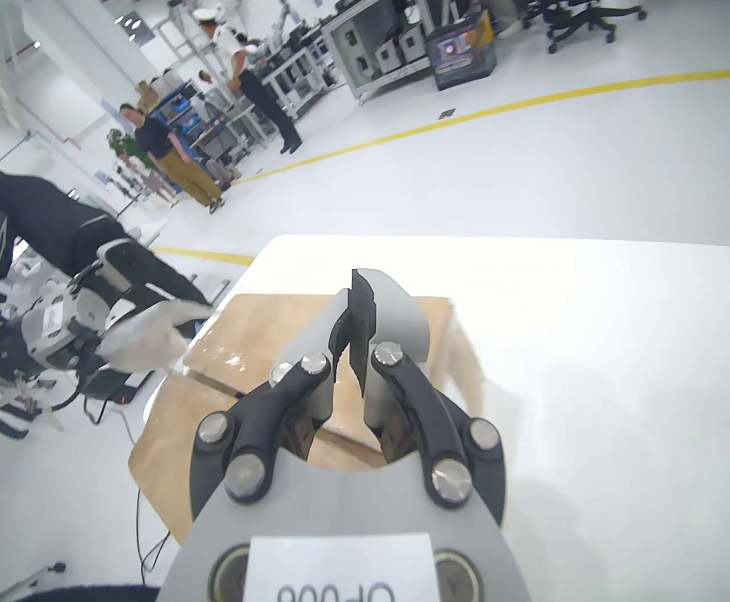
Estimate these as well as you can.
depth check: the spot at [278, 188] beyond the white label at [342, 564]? Yep
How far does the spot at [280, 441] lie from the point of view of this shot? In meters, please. 0.067m
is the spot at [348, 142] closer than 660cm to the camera Yep
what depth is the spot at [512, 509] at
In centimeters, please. 23.4cm
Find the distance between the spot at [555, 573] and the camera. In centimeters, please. 19.3cm
